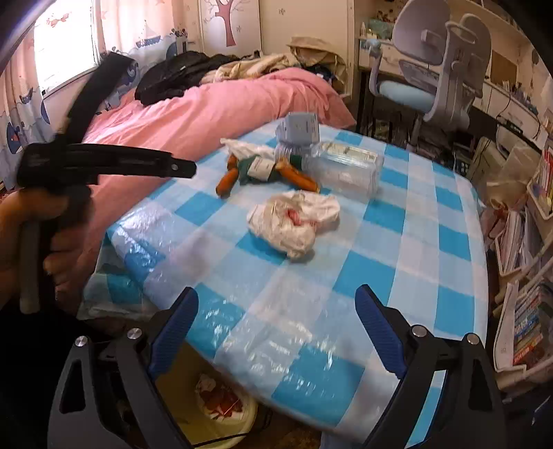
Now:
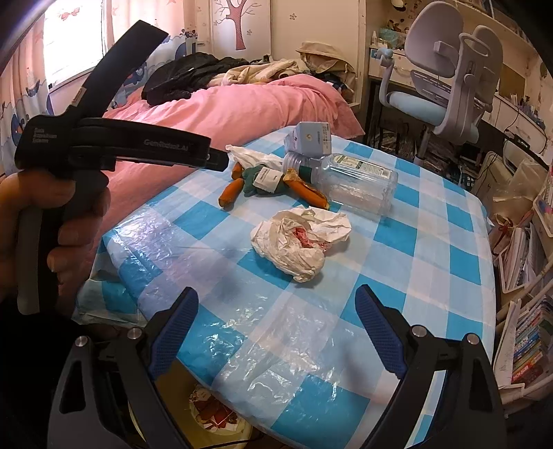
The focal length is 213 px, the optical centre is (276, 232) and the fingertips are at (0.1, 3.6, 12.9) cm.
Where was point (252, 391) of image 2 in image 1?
[252, 361]
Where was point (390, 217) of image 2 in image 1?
[379, 199]
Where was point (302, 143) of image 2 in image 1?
[291, 133]
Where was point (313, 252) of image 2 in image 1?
[304, 230]
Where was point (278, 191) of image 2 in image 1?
[271, 179]
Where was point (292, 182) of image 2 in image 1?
[284, 169]
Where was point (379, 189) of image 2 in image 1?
[367, 173]
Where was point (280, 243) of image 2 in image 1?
[274, 224]
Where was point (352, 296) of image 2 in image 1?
[343, 270]
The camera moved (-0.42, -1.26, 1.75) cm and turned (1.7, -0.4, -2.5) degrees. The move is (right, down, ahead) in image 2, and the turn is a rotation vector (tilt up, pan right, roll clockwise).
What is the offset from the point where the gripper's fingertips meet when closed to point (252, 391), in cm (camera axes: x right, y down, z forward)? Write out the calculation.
In image 1: (252, 361)
Lens distortion: too large to triangulate
Estimated depth ≈ 12.3 cm
Right of the camera ≈ -1.8 cm
Down from the camera ≈ 11.7 cm
Offset = (right, down, depth) - fingertips = (-1.8, 11.7, 12.3) - (0.1, 3.6, 12.9) = (-1.9, 8.1, -0.6) cm
Between the fingers? no
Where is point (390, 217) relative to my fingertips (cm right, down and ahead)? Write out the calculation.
In image 1: (379, 199)
Lens distortion: too large to triangulate
Estimated depth ≈ 26.1 cm
Right of the camera ≈ 15.5 cm
Down from the camera ≈ -2.0 cm
Offset = (right, down, depth) - fingertips = (15.5, -2.0, 26.1) - (0.1, 3.6, 12.9) = (15.4, -5.6, 13.2) cm
Between the fingers? no
